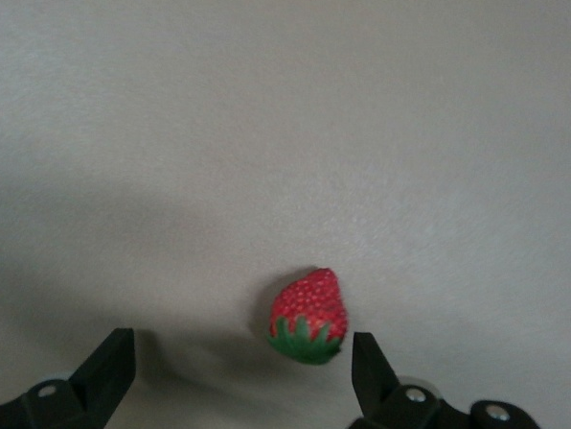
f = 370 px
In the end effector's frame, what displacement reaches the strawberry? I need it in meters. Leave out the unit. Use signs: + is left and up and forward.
(-0.025, 0.024, -0.030)
